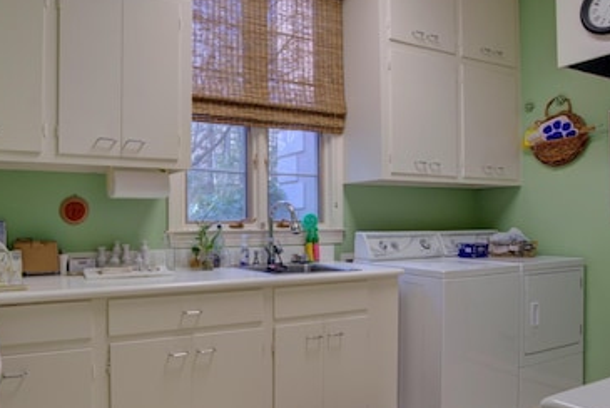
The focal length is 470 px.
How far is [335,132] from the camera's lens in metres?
3.10

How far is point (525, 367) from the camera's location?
9.38 ft

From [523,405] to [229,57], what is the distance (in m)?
2.63

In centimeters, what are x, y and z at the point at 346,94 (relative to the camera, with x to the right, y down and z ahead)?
(25, -70, 312)

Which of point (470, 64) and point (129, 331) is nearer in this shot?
point (129, 331)

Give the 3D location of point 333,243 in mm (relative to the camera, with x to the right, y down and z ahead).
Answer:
(165, 259, 3051)

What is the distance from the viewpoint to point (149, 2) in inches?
83.2

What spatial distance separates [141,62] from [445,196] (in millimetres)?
2455

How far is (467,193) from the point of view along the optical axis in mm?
3809

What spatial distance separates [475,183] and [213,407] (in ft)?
7.56

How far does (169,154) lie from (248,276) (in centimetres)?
68

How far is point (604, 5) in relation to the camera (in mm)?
2616

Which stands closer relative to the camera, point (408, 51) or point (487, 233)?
point (408, 51)

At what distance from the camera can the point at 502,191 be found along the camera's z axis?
146 inches

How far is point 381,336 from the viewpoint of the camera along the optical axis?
253 cm

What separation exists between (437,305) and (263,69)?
163cm

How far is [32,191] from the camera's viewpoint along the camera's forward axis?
6.86ft

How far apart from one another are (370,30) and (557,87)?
135cm

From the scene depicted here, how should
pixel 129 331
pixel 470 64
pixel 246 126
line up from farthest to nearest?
1. pixel 470 64
2. pixel 246 126
3. pixel 129 331

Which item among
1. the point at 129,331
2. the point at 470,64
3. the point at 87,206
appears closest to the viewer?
the point at 129,331

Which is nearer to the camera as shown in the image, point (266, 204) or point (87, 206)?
point (87, 206)

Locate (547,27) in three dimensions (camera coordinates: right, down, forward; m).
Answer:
(1.59, -1.17, 3.44)

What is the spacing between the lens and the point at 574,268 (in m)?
3.14
